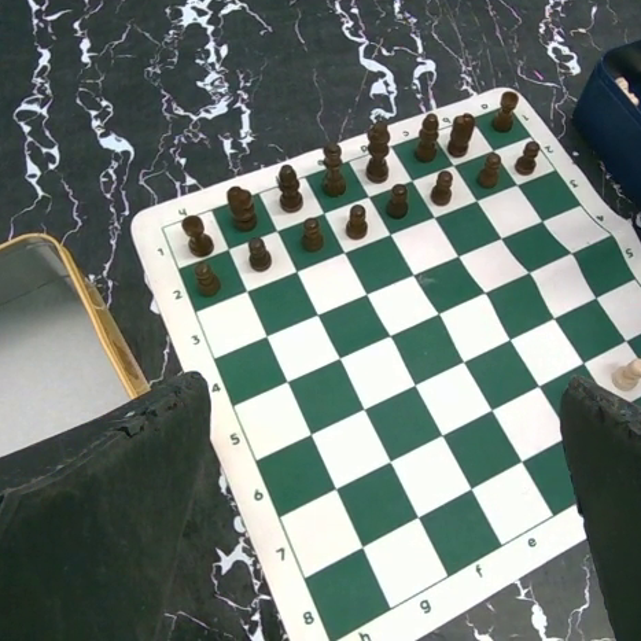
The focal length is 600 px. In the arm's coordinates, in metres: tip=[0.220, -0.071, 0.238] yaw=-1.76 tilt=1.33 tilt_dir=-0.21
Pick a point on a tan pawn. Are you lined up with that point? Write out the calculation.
Tan pawn: at (636, 369)
Going straight down, the gripper lands at: (359, 511)
Offset right in the picture: about 0.175 m
Offset up in the picture: about 0.085 m
Picture right, in the arm's axes = (cos(yaw), sin(yaw)) = (cos(-1.76), sin(-1.76)) = (-0.188, -0.982)
Picture up, in the arm's axes = (-sin(yaw), cos(yaw)) = (0.982, -0.188)
Move = offset right * picture right + offset up * picture up = 0.175 * (-0.188, -0.982) + 0.085 * (0.982, -0.188) = (0.051, -0.188) m
Target = tip + move = (0.220, -0.071) + (0.051, -0.188) = (0.271, -0.259) m
Distance to move = sqrt(0.051^2 + (-0.188)^2) = 0.195 m
Lined up (within 0.02 m)? 0.195 >= 0.02, so no
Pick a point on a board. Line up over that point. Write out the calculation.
Board: at (389, 353)
Going straight down, the gripper lands at: (359, 511)
Offset right in the picture: about 0.018 m
Offset up in the picture: about 0.101 m
Picture right, in the arm's axes = (cos(yaw), sin(yaw)) = (cos(-1.76), sin(-1.76)) = (-0.188, -0.982)
Picture up, in the arm's axes = (-sin(yaw), cos(yaw)) = (0.982, -0.188)
Move = offset right * picture right + offset up * picture up = 0.018 * (-0.188, -0.982) + 0.101 * (0.982, -0.188) = (0.096, -0.037) m
Target = tip + move = (0.220, -0.071) + (0.096, -0.037) = (0.316, -0.108) m
Distance to move = sqrt(0.096^2 + (-0.037)^2) = 0.103 m
Lined up before the move (within 0.02 m)? 0.103 >= 0.02, so no
